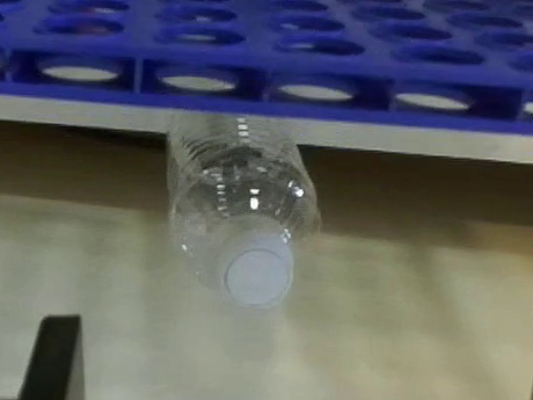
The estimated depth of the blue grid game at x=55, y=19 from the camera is 25.2 cm.
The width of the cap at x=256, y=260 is 2.8 cm.
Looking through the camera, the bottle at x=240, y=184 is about 34.8 cm away.
